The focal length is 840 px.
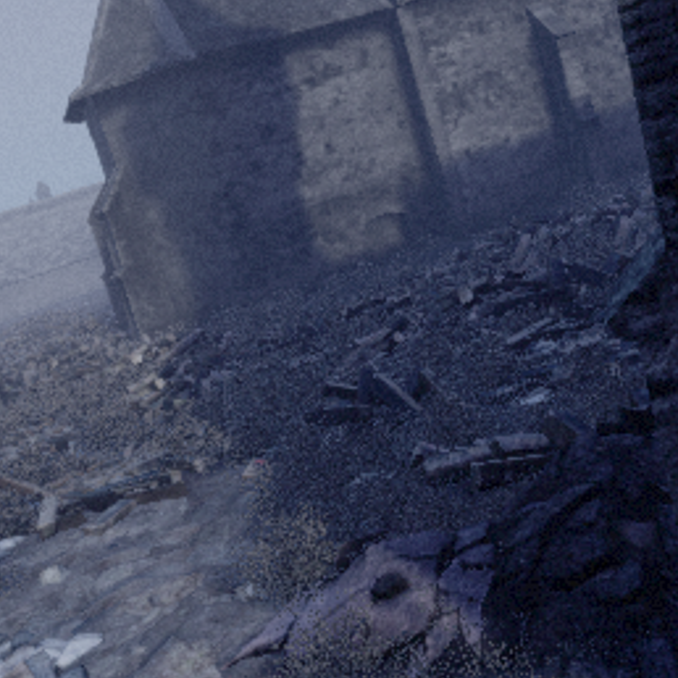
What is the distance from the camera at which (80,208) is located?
7477 cm

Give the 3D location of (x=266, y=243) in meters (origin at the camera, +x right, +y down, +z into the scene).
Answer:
(-2.11, -2.72, 23.45)

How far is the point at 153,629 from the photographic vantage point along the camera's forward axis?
664 centimetres

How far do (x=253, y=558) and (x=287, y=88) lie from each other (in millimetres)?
18371

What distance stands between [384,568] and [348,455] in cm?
244

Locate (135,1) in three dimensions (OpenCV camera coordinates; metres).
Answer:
(-5.87, -9.63, 23.44)

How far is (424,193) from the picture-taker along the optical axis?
2535 cm

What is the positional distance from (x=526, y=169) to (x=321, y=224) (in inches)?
259

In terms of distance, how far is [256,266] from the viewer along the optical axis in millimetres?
23384

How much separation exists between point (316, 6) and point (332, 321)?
38.8 feet

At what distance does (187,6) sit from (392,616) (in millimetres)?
21351

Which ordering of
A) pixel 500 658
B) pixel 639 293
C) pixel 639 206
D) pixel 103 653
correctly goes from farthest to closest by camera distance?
pixel 639 206 → pixel 103 653 → pixel 500 658 → pixel 639 293

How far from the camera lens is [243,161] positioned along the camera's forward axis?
75.6 feet

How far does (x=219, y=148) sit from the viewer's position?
22768 mm

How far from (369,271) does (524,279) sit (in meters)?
10.2

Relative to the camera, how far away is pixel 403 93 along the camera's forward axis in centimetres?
2480

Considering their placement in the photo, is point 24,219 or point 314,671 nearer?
point 314,671

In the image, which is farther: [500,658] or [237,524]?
[237,524]

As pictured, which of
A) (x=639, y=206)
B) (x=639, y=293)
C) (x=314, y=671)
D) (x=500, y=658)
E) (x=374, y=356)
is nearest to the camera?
(x=639, y=293)

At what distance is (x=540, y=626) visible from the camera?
15.0ft

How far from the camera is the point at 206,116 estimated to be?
890 inches

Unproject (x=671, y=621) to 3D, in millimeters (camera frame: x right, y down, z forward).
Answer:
(1534, 1316, 4077)

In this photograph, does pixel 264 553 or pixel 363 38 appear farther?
pixel 363 38
